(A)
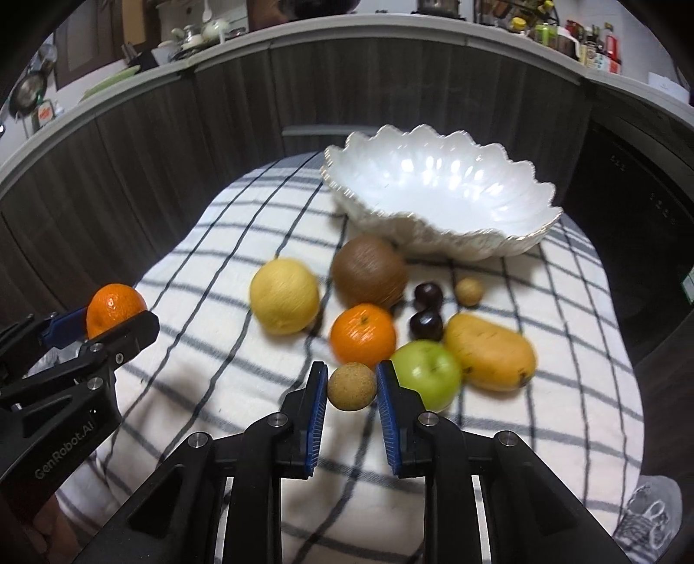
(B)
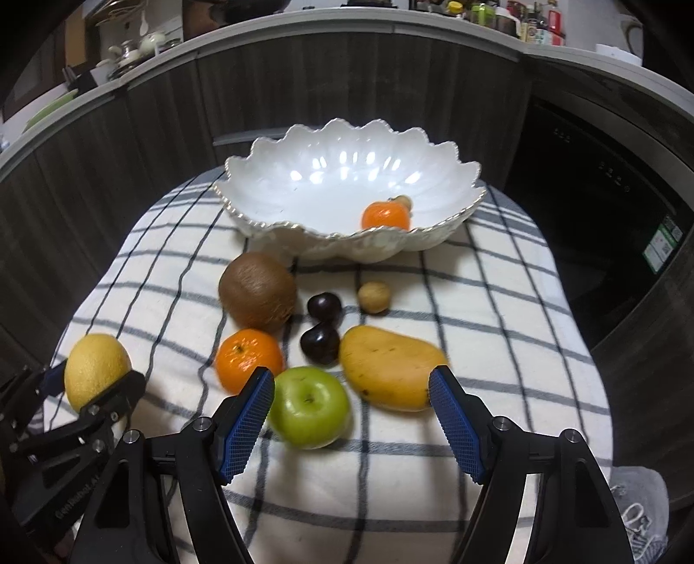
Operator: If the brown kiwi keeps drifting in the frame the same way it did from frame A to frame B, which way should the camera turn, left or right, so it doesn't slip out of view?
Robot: left
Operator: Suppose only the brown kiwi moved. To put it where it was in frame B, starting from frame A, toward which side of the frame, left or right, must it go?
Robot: left
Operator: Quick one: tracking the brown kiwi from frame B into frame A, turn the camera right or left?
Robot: right
